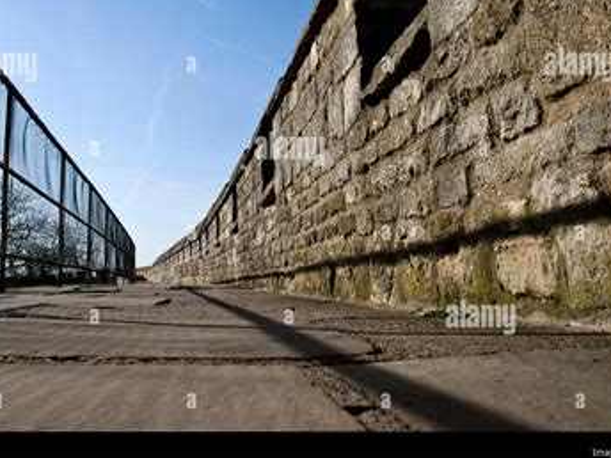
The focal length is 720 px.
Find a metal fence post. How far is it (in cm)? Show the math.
Location: (6, 187)
Edges: (0, 292), (9, 89)
Apparent span = √((9 − 0)² + (292 − 89)²) = 203 px
Actual span ≈ 102.4 cm
Depth = focal length × actual span ÷ apparent span = 720 × 102.4 ÷ 203 = 363.2 cm
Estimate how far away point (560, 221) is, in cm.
153.3
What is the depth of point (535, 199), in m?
1.60
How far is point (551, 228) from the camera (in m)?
1.55
